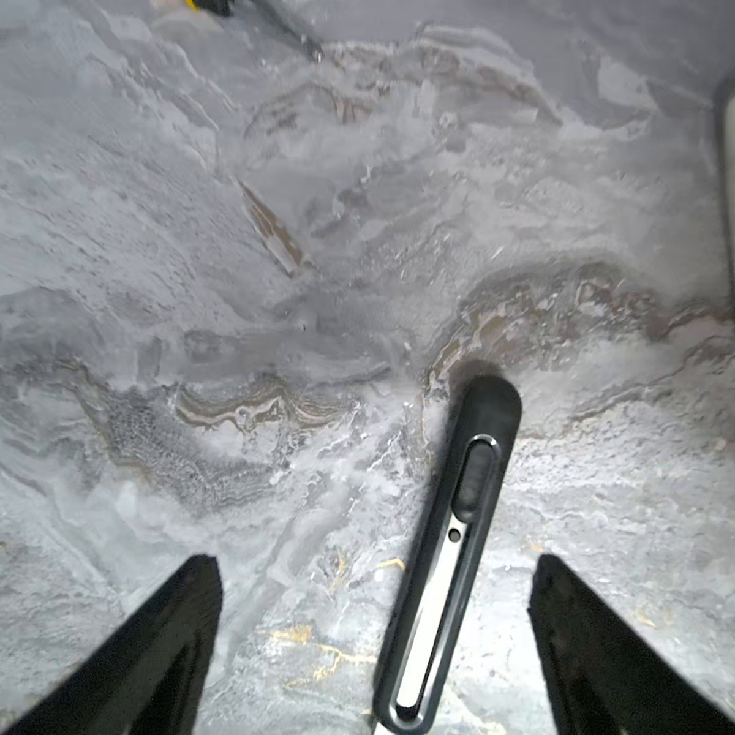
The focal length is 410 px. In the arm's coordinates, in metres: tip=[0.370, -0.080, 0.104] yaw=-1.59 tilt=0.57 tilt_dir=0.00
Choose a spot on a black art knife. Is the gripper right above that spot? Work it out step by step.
Black art knife: at (423, 634)
Going straight down, the gripper lands at: (379, 487)
Gap right in the picture ≈ 0.019 m
Gap up in the picture ≈ -0.058 m
Picture right, in the arm's axes = (cos(yaw), sin(yaw)) = (cos(-1.59), sin(-1.59)) = (-0.019, -1.000)
Picture up, in the arm's axes = (-sin(yaw), cos(yaw)) = (1.000, -0.019)
Move = gap right * picture right + gap up * picture up = 0.019 * (-0.019, -1.000) + (-0.058) * (1.000, -0.019) = (-0.058, -0.018) m
Goal = tip + move = (0.370, -0.080) + (-0.058, -0.018) = (0.312, -0.098) m
Distance to move = sqrt((-0.058)^2 + (-0.018)^2) = 0.061 m
Lined up (within 0.02 m)? 0.061 >= 0.02, so no
